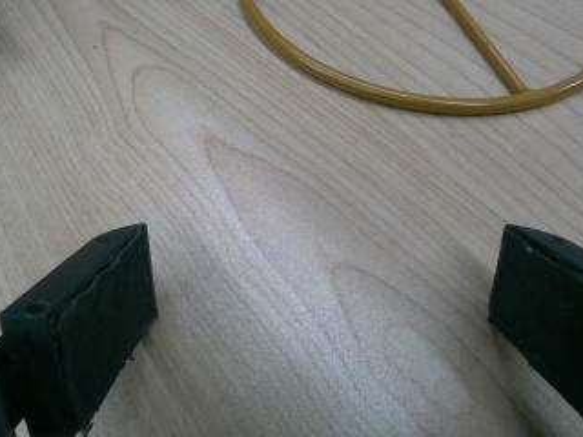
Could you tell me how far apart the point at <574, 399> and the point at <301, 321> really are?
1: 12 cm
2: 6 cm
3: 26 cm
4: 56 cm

2

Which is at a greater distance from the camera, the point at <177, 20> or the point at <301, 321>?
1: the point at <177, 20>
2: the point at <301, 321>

1

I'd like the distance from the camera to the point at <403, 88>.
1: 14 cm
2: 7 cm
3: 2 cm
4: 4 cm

1

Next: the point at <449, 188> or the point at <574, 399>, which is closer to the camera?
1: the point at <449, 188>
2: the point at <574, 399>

2

